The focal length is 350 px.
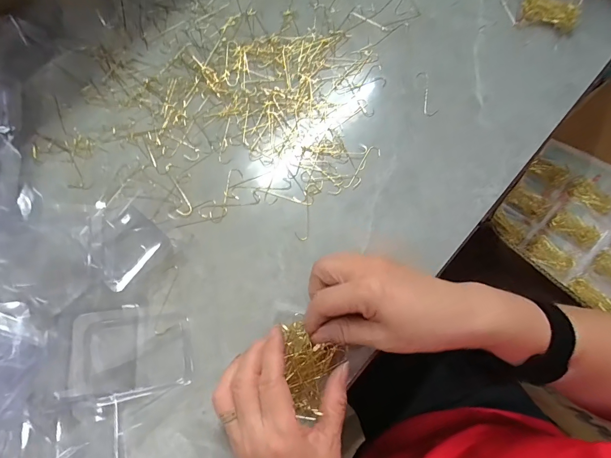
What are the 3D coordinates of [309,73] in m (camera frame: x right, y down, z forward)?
(0.005, -0.187, 0.422)

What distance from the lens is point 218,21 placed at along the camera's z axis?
0.453 m

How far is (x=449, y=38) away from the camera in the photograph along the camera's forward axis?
1.491ft

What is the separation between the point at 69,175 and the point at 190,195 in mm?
130

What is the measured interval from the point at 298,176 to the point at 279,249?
8.3 centimetres

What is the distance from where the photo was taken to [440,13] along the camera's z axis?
46.9 cm

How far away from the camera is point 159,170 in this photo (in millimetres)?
372

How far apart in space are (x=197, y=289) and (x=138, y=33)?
13.48 inches

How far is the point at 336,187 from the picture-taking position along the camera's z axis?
1.211 ft

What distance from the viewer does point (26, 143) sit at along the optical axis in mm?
378

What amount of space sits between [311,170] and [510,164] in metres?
0.217

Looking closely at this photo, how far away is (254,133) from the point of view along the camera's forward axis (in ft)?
1.275

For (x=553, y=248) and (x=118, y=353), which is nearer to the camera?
(x=118, y=353)

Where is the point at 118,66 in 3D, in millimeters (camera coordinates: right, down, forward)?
(-225, -195, 422)

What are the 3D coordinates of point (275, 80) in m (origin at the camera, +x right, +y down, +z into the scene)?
(-0.035, -0.176, 0.417)

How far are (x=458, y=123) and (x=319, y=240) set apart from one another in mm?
222

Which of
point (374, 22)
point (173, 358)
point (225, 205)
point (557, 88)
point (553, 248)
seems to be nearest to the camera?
point (173, 358)

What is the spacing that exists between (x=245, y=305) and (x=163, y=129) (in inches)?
8.64

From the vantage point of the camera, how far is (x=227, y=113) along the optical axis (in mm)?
399

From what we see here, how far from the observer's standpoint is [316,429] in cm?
25.8

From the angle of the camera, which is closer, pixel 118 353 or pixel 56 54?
pixel 118 353

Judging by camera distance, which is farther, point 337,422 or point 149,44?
point 149,44

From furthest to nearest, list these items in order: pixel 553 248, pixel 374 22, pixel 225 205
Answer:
pixel 553 248, pixel 374 22, pixel 225 205
